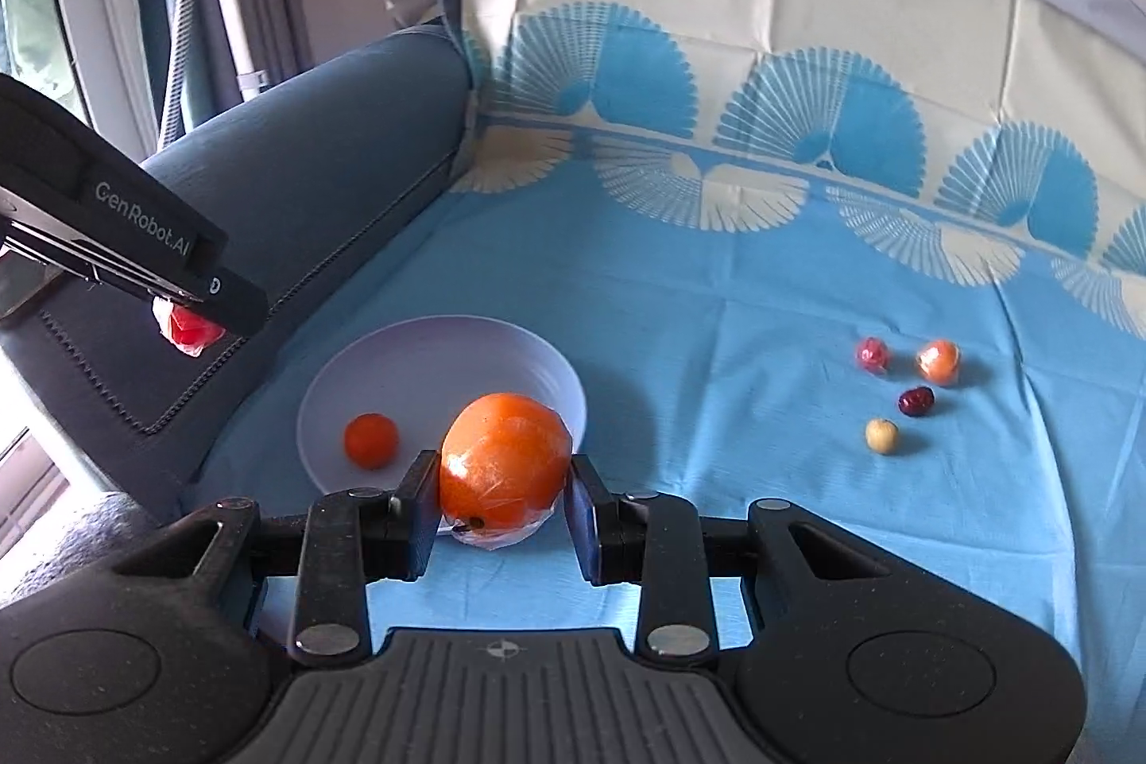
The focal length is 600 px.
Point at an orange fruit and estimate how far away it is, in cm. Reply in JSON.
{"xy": [508, 449], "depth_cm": 12.7}
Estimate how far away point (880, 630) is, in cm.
5.2
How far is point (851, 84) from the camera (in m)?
0.582
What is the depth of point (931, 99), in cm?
54.4
